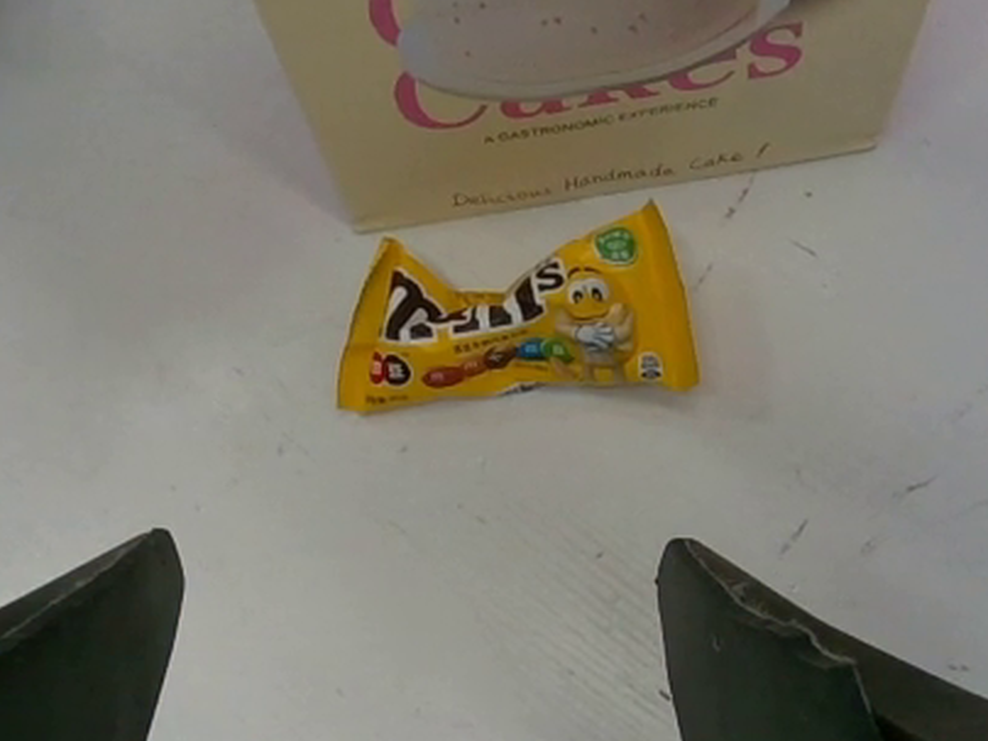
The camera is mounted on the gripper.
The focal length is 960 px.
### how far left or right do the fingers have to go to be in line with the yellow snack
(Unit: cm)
right: 2.5

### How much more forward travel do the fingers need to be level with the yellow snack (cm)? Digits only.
16.6

